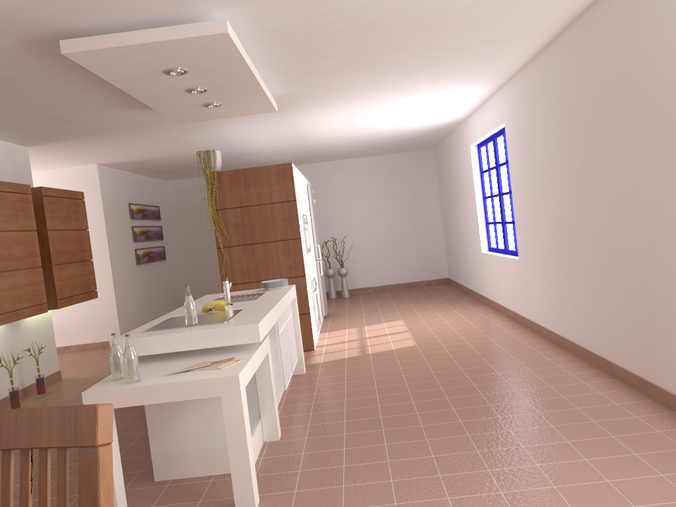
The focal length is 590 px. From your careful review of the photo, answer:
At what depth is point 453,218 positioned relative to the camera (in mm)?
9625

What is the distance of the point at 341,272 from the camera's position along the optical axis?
1046 centimetres

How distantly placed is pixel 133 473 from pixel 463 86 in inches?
177

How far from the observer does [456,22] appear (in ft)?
12.5

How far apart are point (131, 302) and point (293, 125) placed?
3.75 meters

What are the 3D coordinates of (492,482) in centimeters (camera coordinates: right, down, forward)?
(72, 107, 272)

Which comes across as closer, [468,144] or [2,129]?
[2,129]

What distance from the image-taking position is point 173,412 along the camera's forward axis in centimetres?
319

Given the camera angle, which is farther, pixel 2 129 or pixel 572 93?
pixel 2 129

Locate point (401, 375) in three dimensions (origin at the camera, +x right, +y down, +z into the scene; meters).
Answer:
(0.52, 1.00, 4.79)

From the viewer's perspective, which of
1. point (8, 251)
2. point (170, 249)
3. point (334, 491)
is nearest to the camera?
point (334, 491)

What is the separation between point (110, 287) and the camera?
26.1 ft

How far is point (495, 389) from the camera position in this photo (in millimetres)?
4122

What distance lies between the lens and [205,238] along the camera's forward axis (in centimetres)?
1092

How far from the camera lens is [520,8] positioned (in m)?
3.70

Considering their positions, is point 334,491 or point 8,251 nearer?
point 334,491

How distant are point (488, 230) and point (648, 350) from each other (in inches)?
169

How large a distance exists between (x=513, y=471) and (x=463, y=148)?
603 centimetres

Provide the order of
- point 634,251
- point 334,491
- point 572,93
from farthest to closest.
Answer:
point 572,93 > point 634,251 > point 334,491

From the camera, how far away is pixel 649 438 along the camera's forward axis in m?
3.01

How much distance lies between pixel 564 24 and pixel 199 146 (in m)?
4.75

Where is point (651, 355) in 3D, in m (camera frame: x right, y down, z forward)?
(1.90, 0.62, 3.55)

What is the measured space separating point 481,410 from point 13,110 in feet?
13.8
